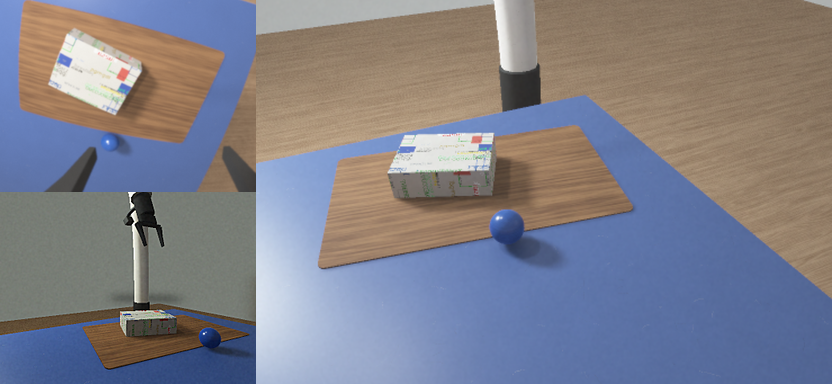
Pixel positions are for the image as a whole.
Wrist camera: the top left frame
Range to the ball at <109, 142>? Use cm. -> About 44.0cm.
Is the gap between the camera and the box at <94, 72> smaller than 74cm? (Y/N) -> Y
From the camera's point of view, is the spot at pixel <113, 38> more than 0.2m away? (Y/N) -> Y
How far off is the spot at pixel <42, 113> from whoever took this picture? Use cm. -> The depth is 45.1cm.
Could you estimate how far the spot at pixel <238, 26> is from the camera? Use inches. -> About 13.2in from the camera.
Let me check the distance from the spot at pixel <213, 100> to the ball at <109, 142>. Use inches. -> Estimated: 9.7in.
